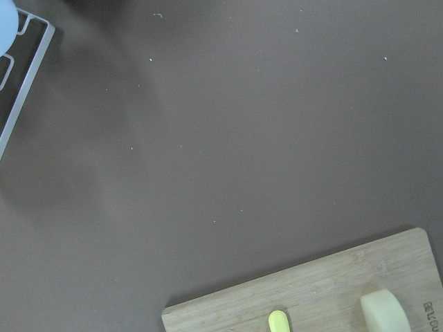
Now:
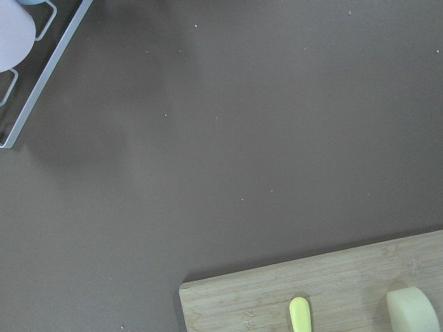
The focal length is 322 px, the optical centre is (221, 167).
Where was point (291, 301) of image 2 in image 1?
[270, 315]
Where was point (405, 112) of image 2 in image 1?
[360, 120]
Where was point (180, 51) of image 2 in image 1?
[138, 85]
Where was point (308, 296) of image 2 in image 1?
[285, 308]
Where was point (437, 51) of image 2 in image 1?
[385, 58]
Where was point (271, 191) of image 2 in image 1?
[241, 210]
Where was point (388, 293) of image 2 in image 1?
[361, 297]
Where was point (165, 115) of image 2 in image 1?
[130, 148]
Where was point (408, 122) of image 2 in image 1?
[365, 129]
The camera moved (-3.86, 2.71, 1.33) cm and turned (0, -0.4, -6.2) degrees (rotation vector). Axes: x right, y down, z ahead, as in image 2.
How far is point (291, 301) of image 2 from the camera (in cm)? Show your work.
Same point in image 1: (270, 315)
Lens distortion: small
With the camera's turn undone = (270, 315) rotated by (0, 0.4, 6.2) degrees = (256, 320)
Shift in x = 256 - 291 = -35 px
Pixels from centre = 256 - 221 = 35 px
Depth = (focal length * move right - pixels from centre * move ahead) / shift = (322 * (-3.86) - 35 * 1.33) / (-35) = (-1242.92 - 46.55) / (-35) = -1289.47 / (-35) = 36.8 cm
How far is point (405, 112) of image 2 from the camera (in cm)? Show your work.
Same point in image 1: (360, 120)
Lens distortion: small
With the camera's turn undone = (360, 120) rotated by (0, 0.4, 6.2) degrees = (367, 135)
Shift in x = 367 - 405 = -38 px
Pixels from centre = 367 - 221 = 146 px
Depth = (focal length * move right - pixels from centre * move ahead) / shift = (322 * (-3.86) - 146 * 1.33) / (-38) = (-1242.92 - 194.18) / (-38) = -1437.1 / (-38) = 37.8 cm
